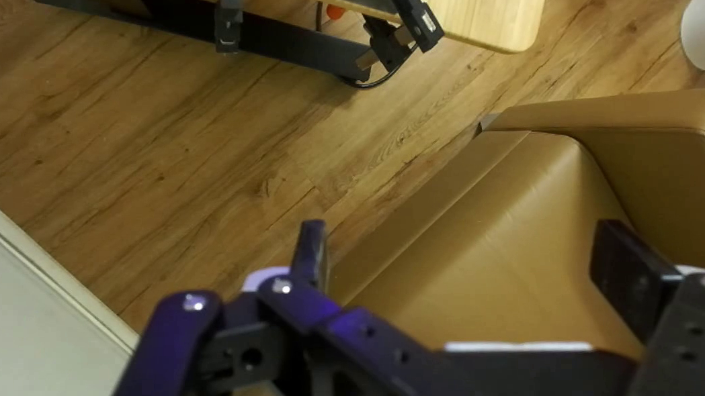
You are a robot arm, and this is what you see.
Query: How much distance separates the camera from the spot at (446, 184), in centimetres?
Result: 111.8 centimetres
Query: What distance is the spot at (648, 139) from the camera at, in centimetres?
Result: 71.6 centimetres
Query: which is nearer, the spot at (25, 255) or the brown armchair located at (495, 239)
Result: The brown armchair located at (495, 239)
